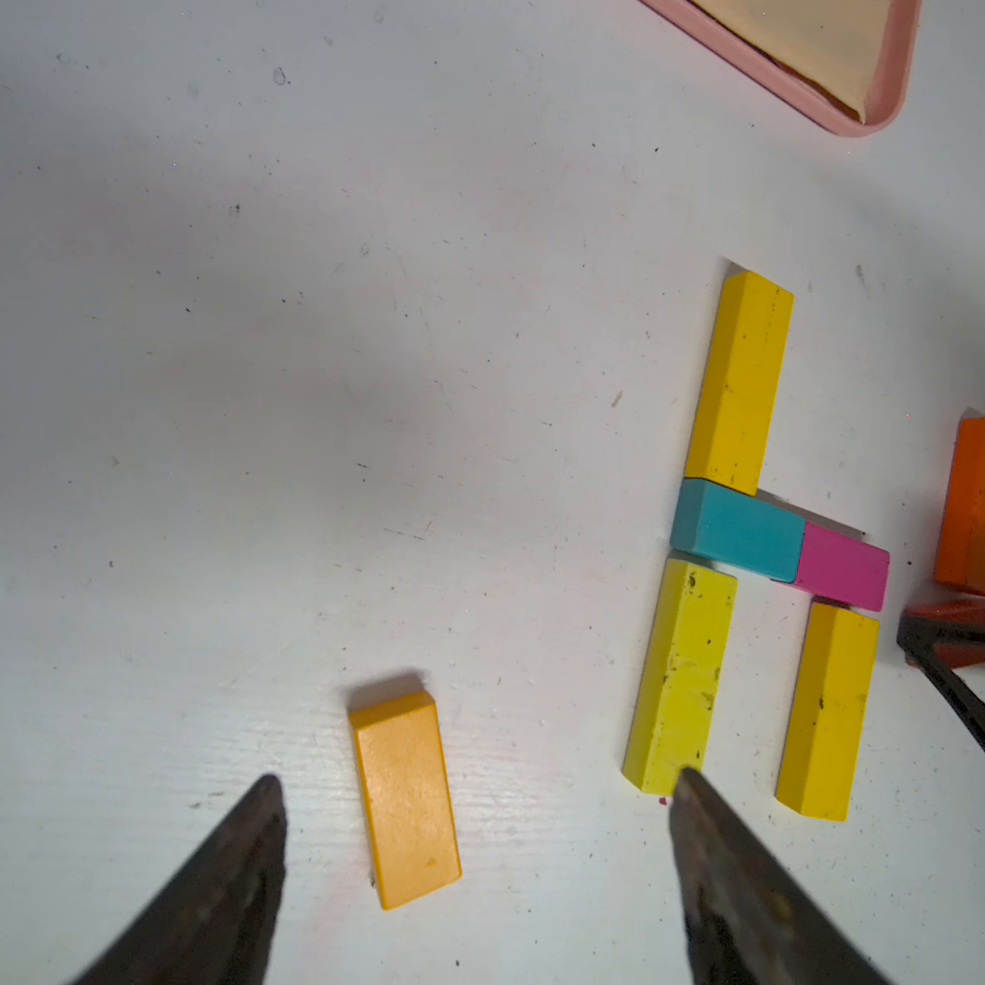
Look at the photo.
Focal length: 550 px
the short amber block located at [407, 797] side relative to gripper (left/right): left
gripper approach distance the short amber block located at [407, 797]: 5.9 cm
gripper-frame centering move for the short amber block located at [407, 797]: left: 2.2 cm, down: 8.4 cm
